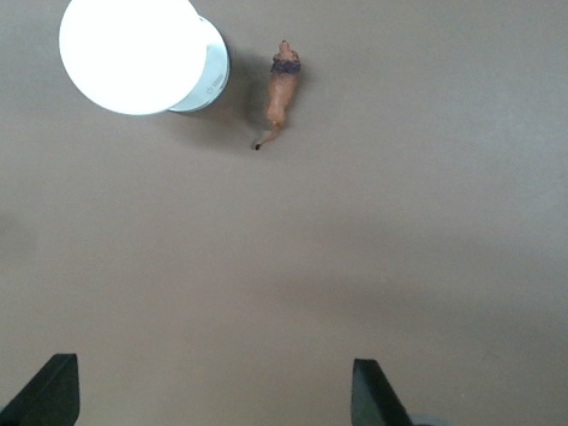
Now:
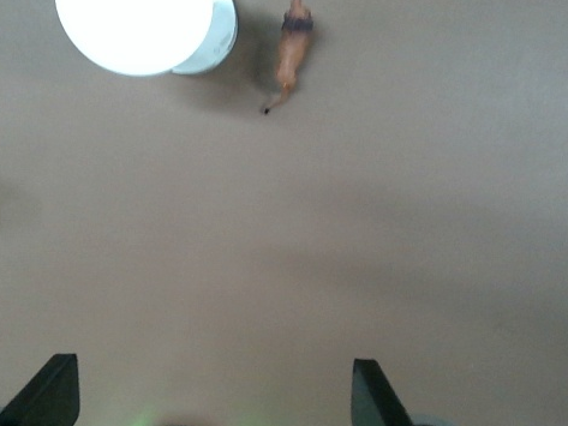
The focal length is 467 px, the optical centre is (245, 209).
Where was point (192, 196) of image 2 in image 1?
[186, 228]
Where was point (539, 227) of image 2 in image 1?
[522, 257]
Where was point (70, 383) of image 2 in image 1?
on the gripper
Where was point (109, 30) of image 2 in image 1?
[109, 73]
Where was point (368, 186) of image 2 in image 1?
[355, 218]
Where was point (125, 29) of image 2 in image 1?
[124, 72]
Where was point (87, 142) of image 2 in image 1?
[84, 176]
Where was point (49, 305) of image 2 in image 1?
[43, 337]
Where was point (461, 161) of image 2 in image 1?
[444, 194]
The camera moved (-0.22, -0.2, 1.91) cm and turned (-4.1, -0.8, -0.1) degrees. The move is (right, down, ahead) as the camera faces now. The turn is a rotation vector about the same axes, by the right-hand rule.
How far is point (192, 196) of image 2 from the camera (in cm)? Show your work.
In image 1: (186, 228)
Lens distortion: small
Corrected for the turn = (186, 228) rotated by (4.1, 0.8, 0.1) degrees = (193, 194)
Parallax in y = 194 − 196 = -2 px, too small to triangulate
Estimated depth ≈ 61.0 cm
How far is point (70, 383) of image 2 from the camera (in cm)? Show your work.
In image 1: it moves with the camera, so can't triangulate
Estimated depth ≈ 14.5 cm
